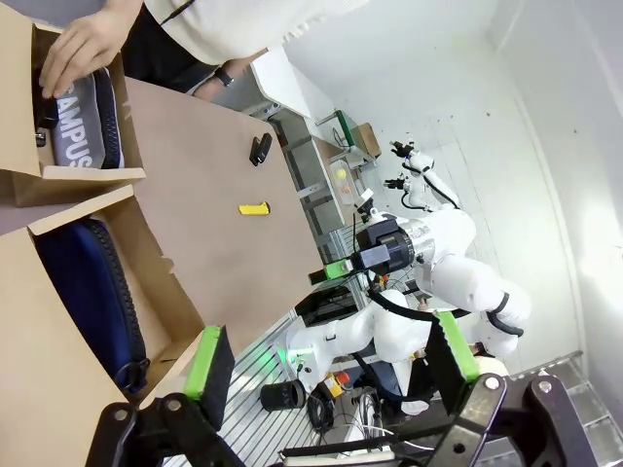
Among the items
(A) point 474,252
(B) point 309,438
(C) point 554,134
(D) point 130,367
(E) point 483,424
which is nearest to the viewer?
(E) point 483,424

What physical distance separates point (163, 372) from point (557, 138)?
3171 millimetres

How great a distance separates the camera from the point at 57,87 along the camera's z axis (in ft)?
1.086

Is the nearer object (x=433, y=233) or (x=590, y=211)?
(x=433, y=233)

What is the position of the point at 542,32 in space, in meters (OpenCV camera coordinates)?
(1.712, -1.533, 1.887)

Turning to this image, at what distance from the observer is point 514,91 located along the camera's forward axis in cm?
277.8

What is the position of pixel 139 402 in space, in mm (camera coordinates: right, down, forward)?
(-197, 187, 341)

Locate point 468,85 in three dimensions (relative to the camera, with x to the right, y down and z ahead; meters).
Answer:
(1.503, -1.477, 2.934)

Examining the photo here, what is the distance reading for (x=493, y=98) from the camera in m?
2.872

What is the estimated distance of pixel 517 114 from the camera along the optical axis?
281.2 cm

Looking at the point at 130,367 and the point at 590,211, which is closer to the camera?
the point at 130,367

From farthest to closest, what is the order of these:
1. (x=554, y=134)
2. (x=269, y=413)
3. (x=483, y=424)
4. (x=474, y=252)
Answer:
1. (x=474, y=252)
2. (x=554, y=134)
3. (x=269, y=413)
4. (x=483, y=424)

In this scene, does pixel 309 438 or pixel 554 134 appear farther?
pixel 554 134

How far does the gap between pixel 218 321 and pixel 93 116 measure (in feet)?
1.398

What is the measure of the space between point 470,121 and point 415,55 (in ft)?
2.696

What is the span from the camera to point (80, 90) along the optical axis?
1.304 ft

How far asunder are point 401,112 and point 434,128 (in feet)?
1.185

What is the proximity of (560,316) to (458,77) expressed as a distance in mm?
2630

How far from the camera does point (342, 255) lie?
196.5 centimetres

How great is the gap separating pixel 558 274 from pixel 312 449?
10.836 ft

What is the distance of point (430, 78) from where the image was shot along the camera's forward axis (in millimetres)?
3053

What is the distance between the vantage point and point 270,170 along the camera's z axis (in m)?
1.071

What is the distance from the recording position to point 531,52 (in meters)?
2.172
